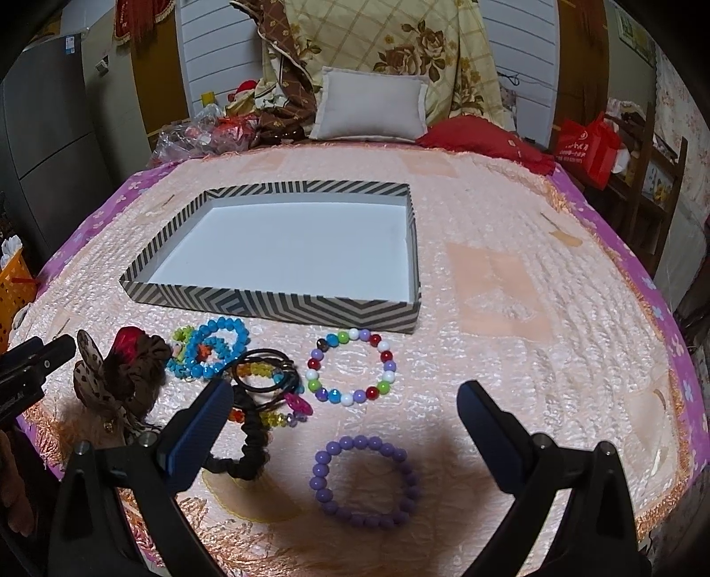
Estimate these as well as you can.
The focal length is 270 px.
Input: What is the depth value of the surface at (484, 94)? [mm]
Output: 680
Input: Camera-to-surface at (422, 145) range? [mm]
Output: 629
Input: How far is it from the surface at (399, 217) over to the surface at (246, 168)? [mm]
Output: 418
